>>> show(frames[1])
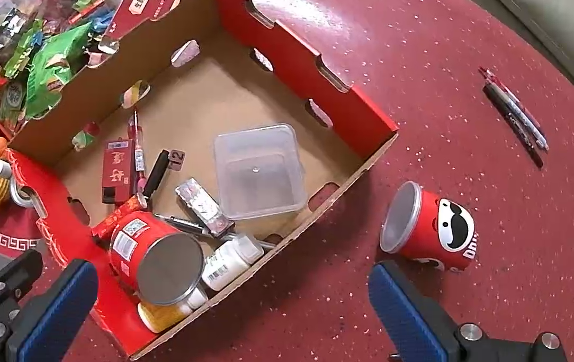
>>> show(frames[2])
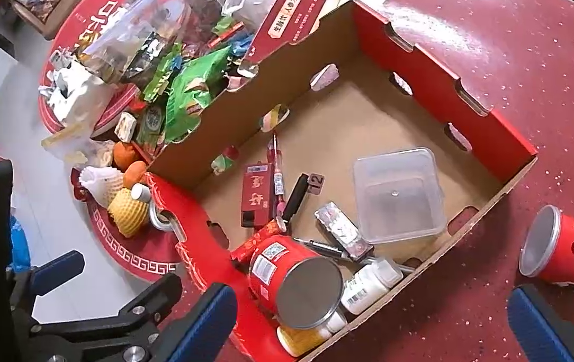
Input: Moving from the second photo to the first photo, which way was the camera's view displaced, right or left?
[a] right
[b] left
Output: a
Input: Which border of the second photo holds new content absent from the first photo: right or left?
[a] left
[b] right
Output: a
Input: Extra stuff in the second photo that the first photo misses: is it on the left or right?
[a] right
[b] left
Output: b
